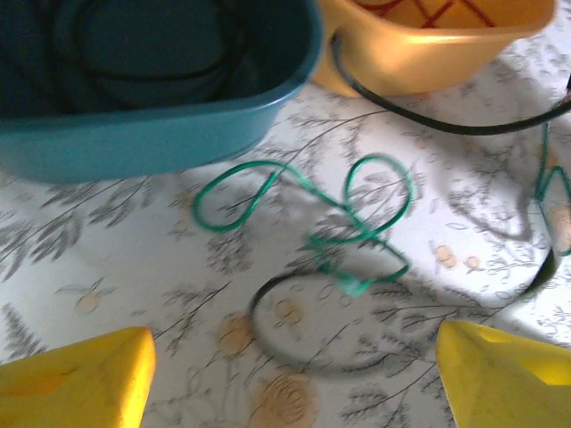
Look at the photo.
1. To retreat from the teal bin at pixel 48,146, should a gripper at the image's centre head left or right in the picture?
Right
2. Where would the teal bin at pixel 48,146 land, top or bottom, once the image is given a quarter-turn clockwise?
Top
